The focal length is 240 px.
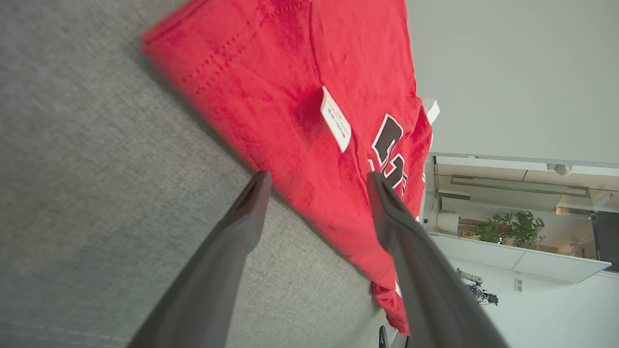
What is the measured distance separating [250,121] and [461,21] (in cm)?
67.2

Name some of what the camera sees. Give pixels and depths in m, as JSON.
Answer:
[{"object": "red cloth", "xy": [301, 94], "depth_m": 0.118}]

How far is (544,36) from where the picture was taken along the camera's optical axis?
0.487 meters

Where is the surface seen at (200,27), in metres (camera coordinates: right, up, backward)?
(-0.034, 0.046, -0.073)

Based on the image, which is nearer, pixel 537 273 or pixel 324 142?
pixel 324 142

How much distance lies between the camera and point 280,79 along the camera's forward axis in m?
0.107

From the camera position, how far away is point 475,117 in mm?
732

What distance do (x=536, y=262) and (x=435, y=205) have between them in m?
1.603

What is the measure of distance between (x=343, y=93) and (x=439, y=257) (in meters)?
0.107

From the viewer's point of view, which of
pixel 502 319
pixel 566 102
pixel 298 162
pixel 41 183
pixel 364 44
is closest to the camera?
pixel 41 183

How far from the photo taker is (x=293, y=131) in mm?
119

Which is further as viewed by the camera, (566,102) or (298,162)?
(566,102)

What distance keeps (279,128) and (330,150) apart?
0.142 feet

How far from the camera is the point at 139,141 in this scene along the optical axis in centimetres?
7.7

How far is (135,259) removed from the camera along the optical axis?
90 millimetres

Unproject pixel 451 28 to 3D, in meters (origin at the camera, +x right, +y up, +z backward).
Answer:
(0.344, 0.352, -0.558)

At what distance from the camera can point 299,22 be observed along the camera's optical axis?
0.333 feet

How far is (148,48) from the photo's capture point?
6.8cm
